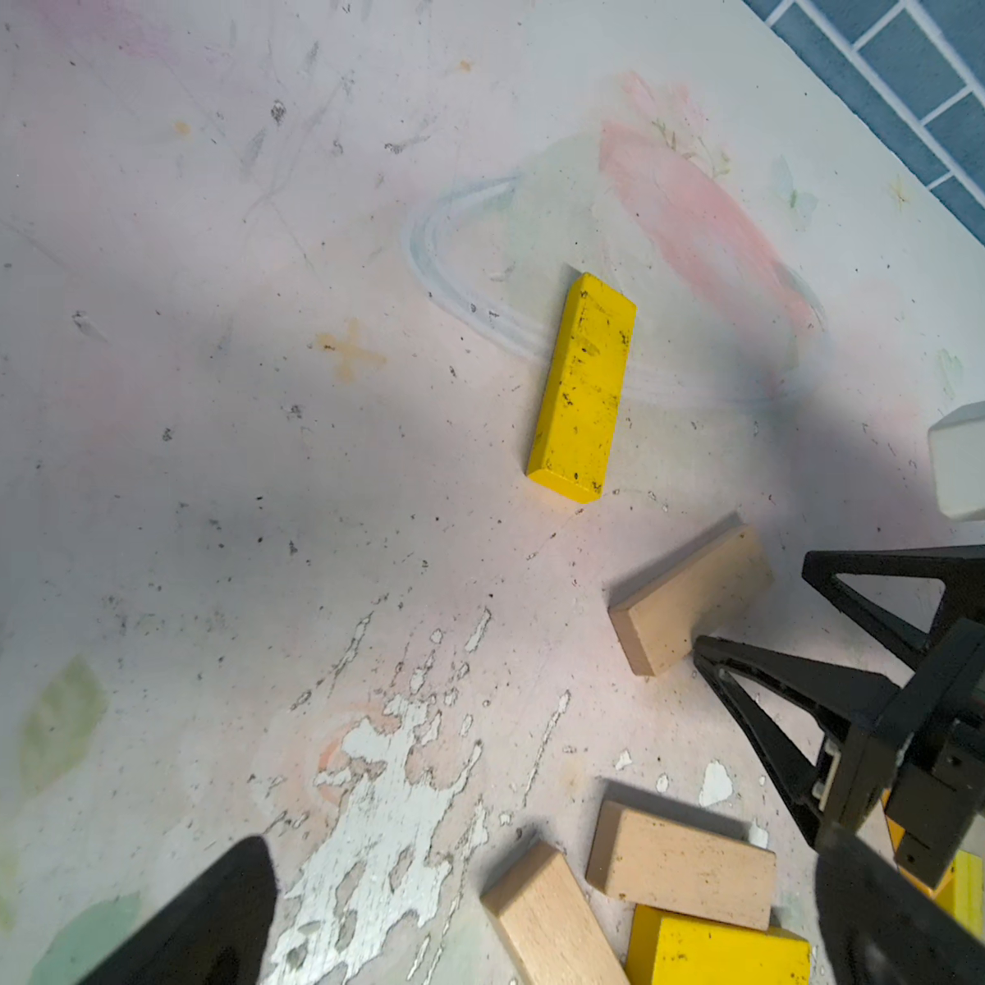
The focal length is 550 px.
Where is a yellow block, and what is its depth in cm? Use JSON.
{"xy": [575, 428], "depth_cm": 22.6}
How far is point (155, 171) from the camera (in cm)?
17.4
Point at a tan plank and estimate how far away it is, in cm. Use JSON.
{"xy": [657, 863], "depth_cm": 21.5}
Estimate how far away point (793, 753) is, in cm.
21.1
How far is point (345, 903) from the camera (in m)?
0.170
